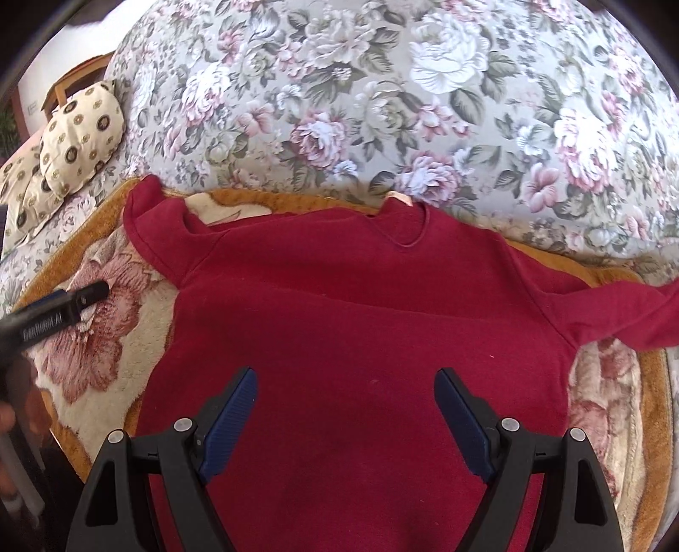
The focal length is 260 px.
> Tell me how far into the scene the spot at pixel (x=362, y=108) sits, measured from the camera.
Estimated at 26 centimeters.
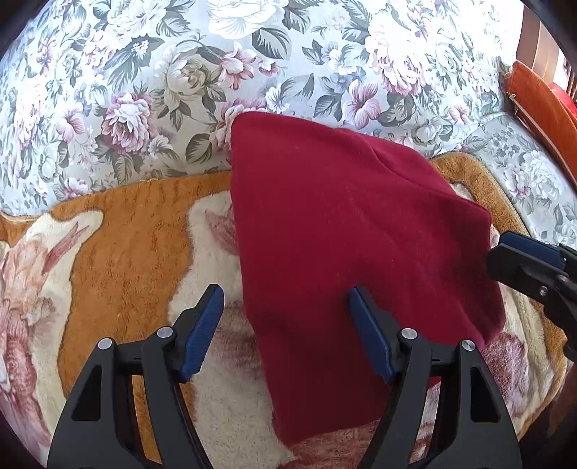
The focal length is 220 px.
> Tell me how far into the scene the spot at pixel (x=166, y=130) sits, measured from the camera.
Estimated at 22 centimeters.
